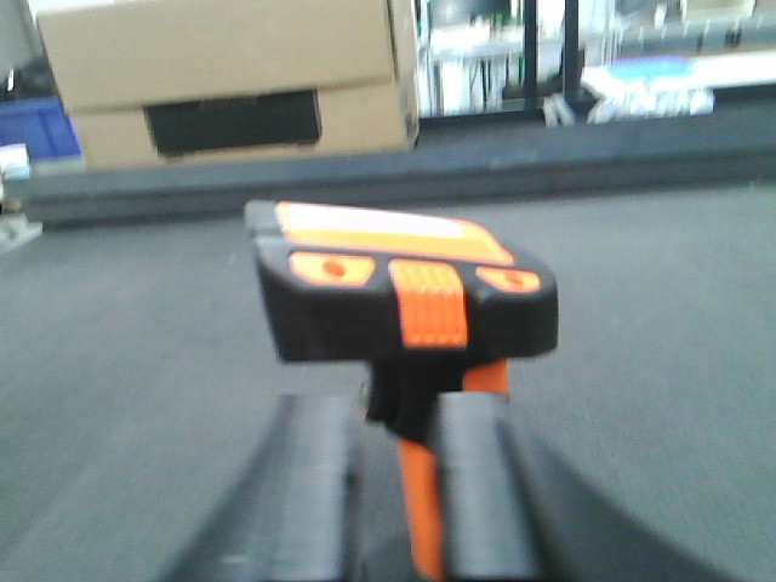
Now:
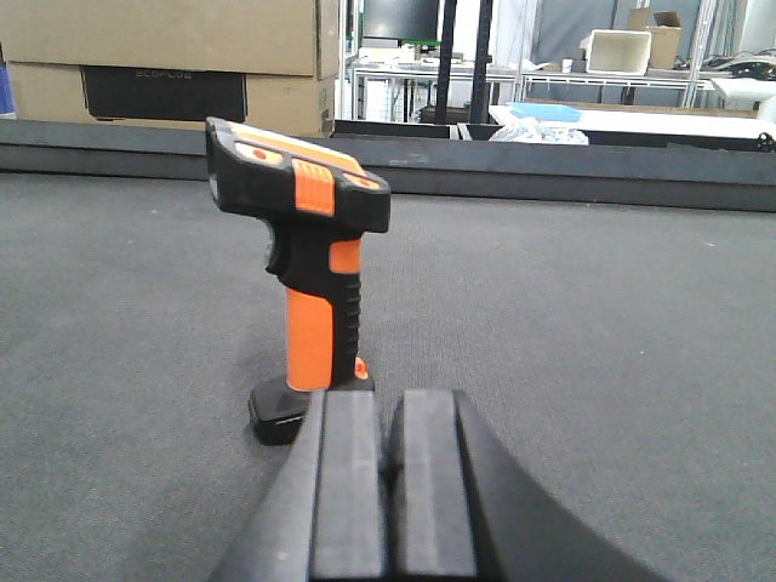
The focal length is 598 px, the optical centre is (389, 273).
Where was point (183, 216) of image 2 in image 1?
hidden
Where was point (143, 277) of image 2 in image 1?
[220, 354]
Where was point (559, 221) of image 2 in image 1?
[721, 214]
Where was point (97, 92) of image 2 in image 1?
[163, 131]
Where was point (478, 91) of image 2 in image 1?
[571, 62]
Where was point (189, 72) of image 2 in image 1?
[255, 94]
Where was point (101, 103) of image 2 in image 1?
[169, 140]
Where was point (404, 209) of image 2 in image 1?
[514, 221]
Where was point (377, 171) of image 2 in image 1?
[477, 177]
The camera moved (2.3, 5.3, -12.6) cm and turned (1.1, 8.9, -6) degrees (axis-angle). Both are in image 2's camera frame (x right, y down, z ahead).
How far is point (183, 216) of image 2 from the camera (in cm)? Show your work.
Match in image 1: hidden, so can't triangulate
Depth by eye ≈ 77.0 cm
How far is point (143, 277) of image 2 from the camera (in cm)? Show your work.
Match in image 1: (220, 354)
Lens distortion: small
Corrected for the turn = (220, 354) rotated by (-1.1, -8.9, 6) degrees = (105, 347)
Disparity in y = 347 − 277 = 70 px
Pixels from centre = 347 − 273 = 74 px
Depth = (focal length × move down − pixels from centre × move ahead) / disparity = (598 × 5.3 − 74 × (-12.6)) / 70 = (3169.4 − (-932.4)) / 70 = 4101.8 / 70 = 58.6 cm
